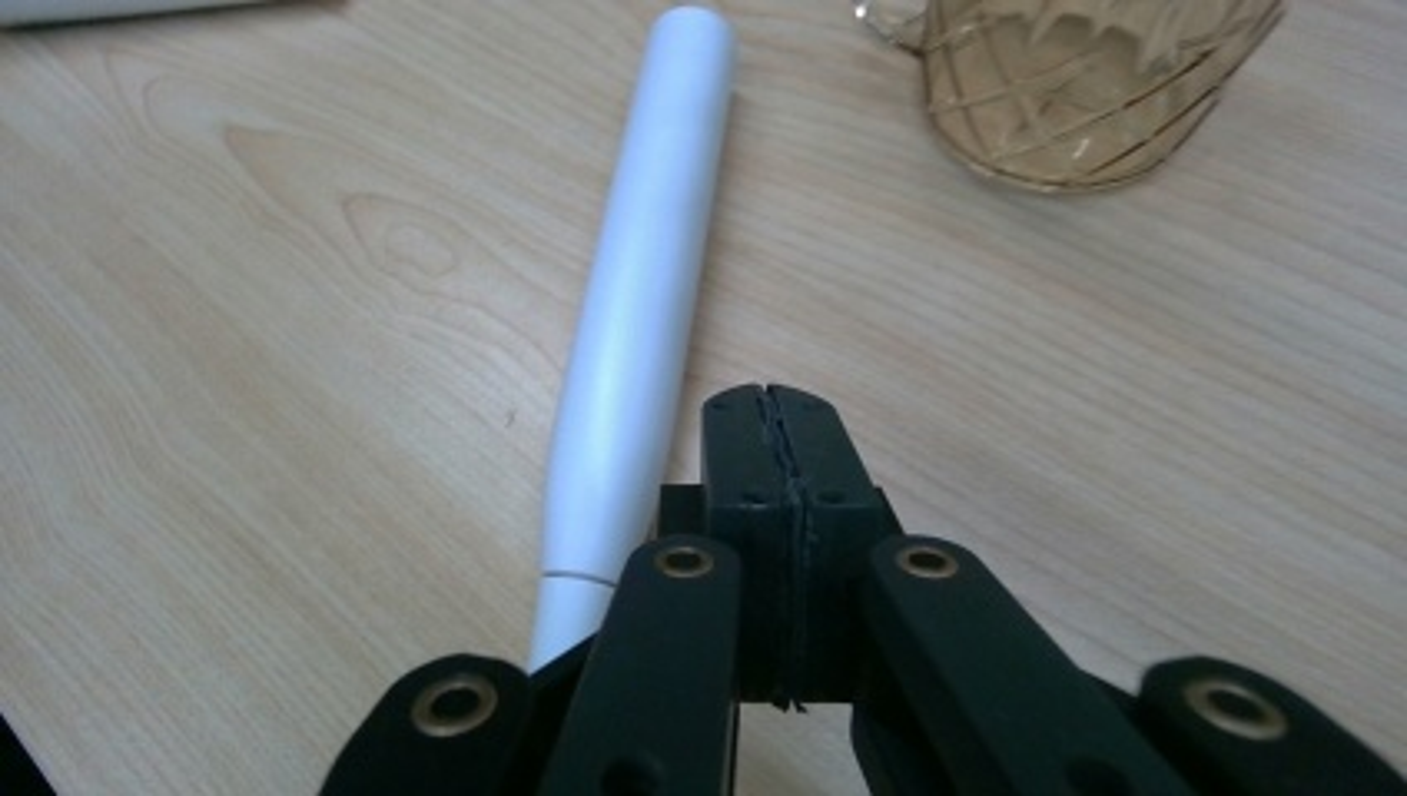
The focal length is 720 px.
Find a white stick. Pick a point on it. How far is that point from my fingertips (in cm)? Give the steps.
Where the fingertips would meet: pixel (759, 440), depth ≈ 11.2 cm
White stick: pixel (618, 406), depth ≈ 15.1 cm
Ahead = object depth - fingertip depth = 15.1 - 11.2 = 3.9 cm
Right of the fingertips ≈ -2.6 cm
Down from the fingertips ≈ -0.5 cm
Total distance = √(ahead² + right² + down²) = √(3.9² + (-2.6)² + (-0.5)²) = 4.7 cm
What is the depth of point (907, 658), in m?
0.061
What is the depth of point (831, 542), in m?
0.075
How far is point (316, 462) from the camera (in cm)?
16.5
